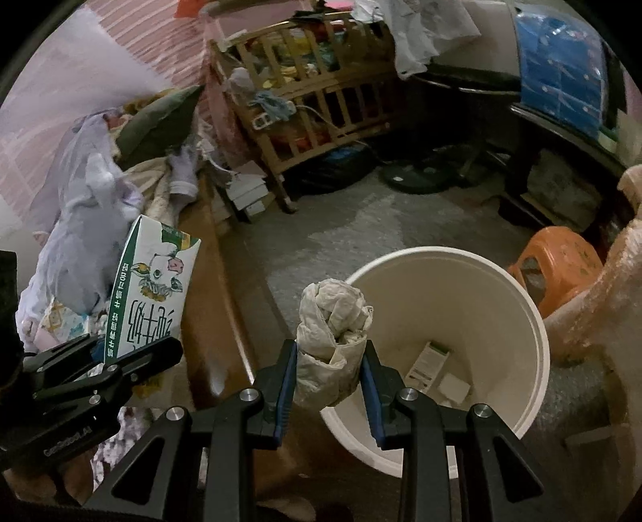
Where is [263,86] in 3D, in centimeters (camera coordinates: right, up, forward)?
(-21.9, 73.4, 67.9)

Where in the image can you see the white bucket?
(538, 329)

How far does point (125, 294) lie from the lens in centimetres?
10.7

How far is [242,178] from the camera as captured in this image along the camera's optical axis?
1054 millimetres

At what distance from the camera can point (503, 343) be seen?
0.858 ft

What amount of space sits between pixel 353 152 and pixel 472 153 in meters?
0.553

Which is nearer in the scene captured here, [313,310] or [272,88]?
[313,310]

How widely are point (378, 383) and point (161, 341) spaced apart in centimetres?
11.9

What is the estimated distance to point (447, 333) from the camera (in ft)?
1.289

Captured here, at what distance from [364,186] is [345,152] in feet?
0.589

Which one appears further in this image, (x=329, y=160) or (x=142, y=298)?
(x=329, y=160)

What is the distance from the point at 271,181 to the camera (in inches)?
39.72

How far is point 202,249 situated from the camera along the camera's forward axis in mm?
303

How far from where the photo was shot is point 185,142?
409 millimetres

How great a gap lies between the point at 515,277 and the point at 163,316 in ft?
2.593

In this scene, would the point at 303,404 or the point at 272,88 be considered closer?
the point at 303,404

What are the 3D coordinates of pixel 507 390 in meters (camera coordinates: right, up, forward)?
(0.235, -0.134, 0.228)

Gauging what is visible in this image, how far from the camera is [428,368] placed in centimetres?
40.6
